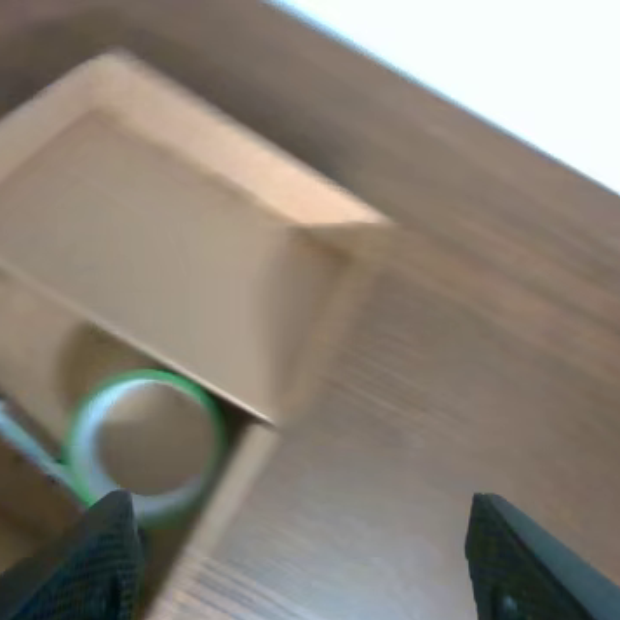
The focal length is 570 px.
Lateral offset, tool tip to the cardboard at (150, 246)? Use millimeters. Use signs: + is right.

-93

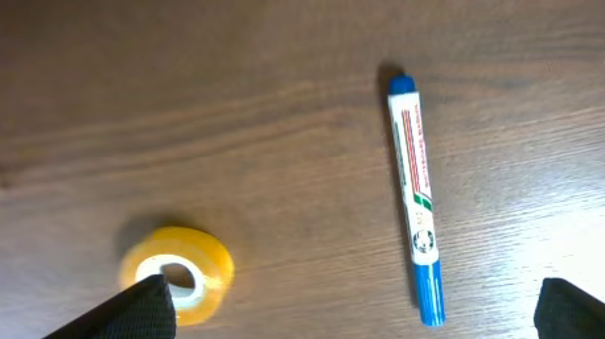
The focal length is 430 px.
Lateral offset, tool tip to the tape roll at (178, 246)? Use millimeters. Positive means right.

-98

